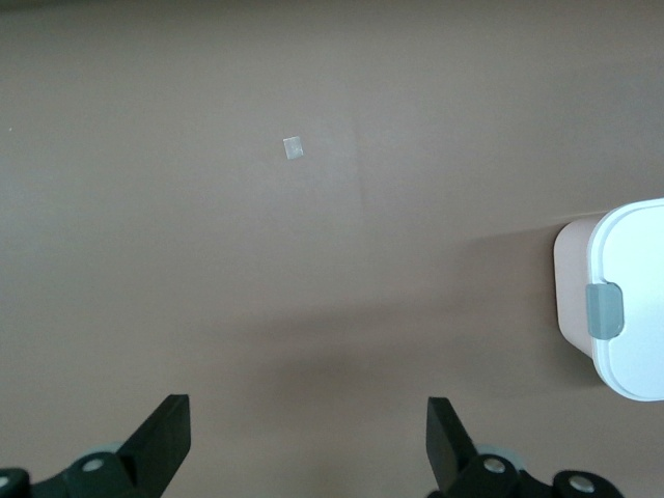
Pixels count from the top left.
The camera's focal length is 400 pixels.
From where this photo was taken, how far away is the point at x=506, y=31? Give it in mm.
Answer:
around 563 mm
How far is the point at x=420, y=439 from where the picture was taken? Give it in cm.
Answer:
around 62.8 cm
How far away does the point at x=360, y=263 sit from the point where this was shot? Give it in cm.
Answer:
around 59.8 cm
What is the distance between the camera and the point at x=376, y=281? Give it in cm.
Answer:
around 60.1 cm
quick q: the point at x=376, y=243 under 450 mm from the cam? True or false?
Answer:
false
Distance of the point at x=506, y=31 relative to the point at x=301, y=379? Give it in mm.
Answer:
around 589 mm
